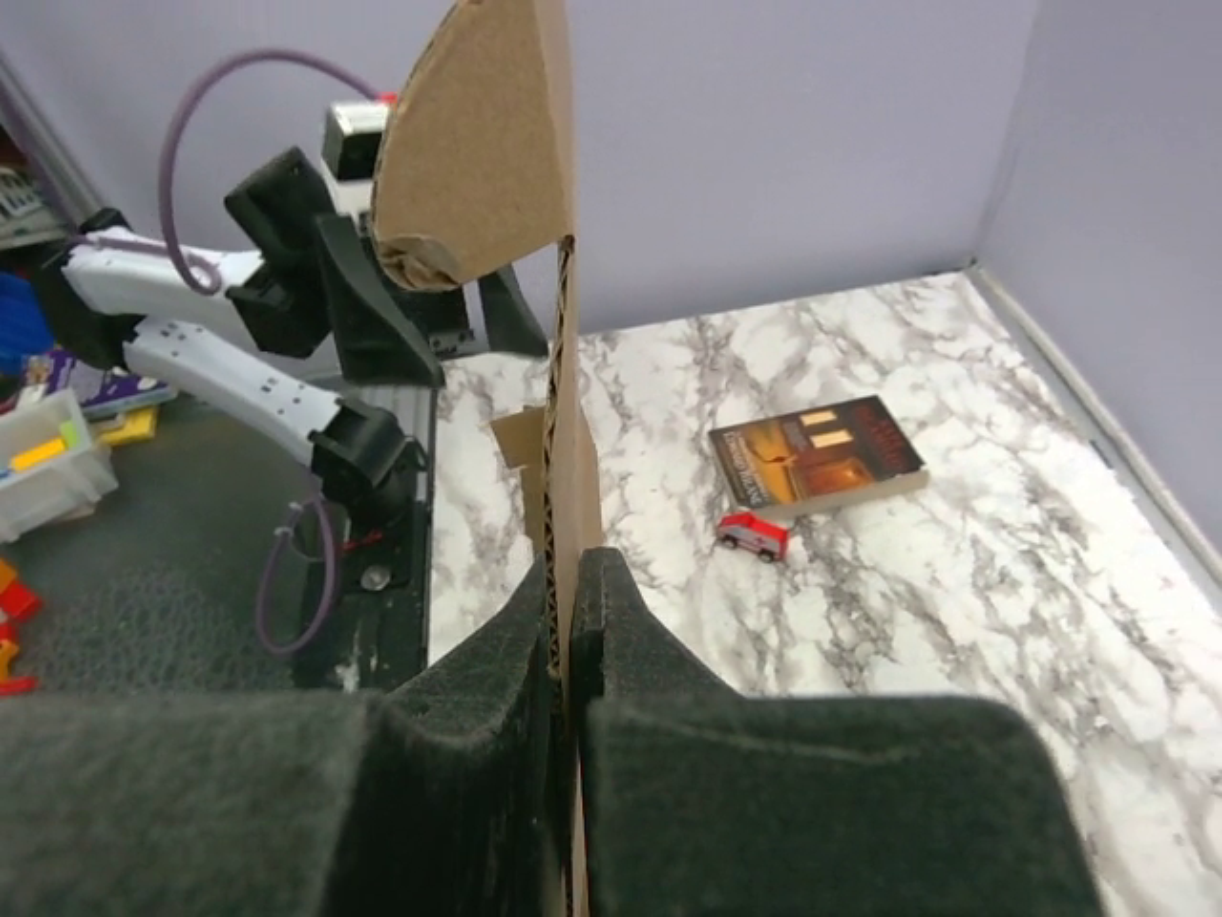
Toward the cardboard seen at (472, 176): must the small red toy car shift left or right in the frame?
[a] right
[b] left
Answer: [b] left
If we moved the dark book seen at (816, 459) instead of the camera, which way sideways would it need to go to be horizontally centred in the photo?
[a] left
[b] right
Answer: [a] left
On screen, relative to the cardboard seen at (472, 176), is the small red toy car up or down?
[a] down
[b] up
Answer: [a] down
For moving the cardboard seen at (472, 176) to the dark book, state the direction in the image: up or down.
[a] down
[b] up
Answer: [a] down
